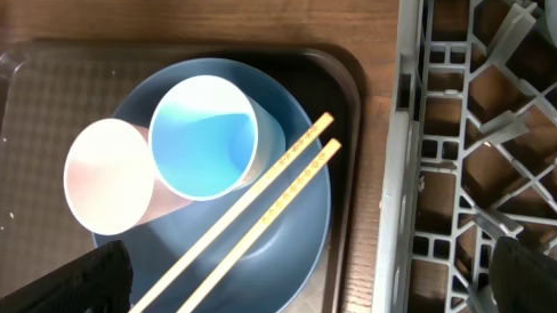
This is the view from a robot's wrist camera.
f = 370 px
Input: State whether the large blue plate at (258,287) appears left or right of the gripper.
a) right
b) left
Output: b)
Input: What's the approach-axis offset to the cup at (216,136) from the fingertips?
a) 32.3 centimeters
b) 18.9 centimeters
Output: b)
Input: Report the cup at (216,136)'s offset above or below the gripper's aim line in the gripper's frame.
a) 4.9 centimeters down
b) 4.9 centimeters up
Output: a)
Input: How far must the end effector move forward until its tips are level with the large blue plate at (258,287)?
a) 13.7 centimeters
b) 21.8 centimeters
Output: a)
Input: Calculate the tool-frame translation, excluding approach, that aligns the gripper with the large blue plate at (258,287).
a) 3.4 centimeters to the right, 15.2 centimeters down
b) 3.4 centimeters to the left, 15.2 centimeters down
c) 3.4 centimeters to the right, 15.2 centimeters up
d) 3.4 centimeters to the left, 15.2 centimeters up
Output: b)
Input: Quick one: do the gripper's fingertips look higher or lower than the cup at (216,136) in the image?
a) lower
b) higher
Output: a)
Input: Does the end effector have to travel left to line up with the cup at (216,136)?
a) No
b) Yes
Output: b)
